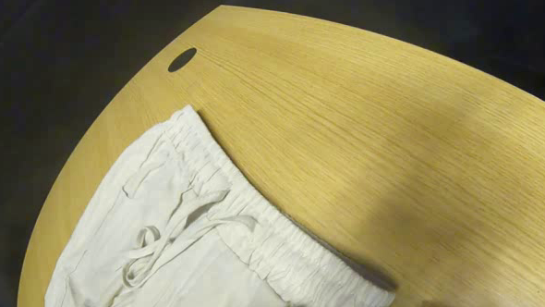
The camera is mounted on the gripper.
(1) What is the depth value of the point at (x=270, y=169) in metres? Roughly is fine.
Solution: 0.22 m
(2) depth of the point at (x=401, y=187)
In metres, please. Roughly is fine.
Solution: 0.16 m
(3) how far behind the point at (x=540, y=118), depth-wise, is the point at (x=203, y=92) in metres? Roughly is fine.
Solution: 0.19 m
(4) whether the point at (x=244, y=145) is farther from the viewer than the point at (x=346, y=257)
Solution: yes
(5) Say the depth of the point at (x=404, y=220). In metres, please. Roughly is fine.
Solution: 0.15 m
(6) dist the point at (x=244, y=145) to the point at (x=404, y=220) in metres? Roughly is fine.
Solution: 0.15 m
